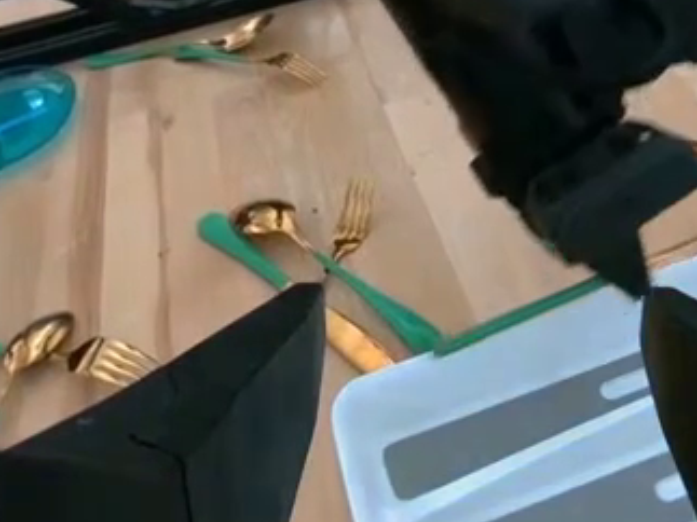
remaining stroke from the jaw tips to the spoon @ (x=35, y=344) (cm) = 28.9
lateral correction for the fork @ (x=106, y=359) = left
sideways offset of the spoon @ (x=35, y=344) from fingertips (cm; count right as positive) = -25.9
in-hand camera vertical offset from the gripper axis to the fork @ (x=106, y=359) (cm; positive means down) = +19.3
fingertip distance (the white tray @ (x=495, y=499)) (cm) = 27.8
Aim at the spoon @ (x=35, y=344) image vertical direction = down
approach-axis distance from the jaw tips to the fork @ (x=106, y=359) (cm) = 26.6
